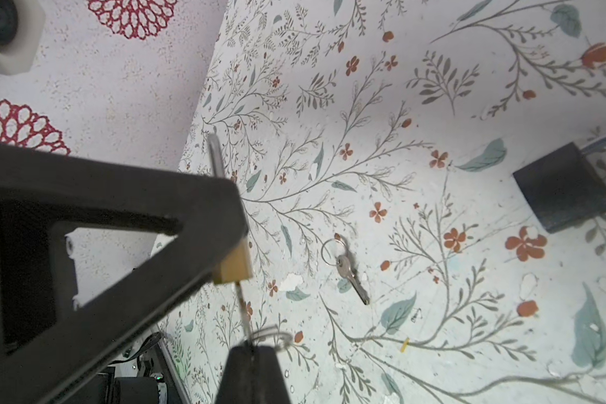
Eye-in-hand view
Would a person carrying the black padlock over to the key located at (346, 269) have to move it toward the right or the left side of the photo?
left
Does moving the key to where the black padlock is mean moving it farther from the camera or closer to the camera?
closer
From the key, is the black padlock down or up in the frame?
up
